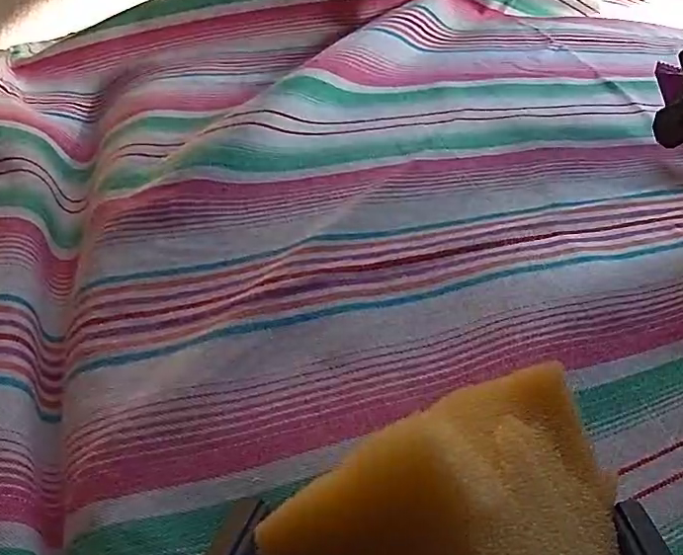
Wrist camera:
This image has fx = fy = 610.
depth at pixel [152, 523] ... 5in
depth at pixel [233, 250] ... 7in
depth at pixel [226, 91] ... 11in
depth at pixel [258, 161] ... 9in
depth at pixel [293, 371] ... 6in
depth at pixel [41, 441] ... 6in
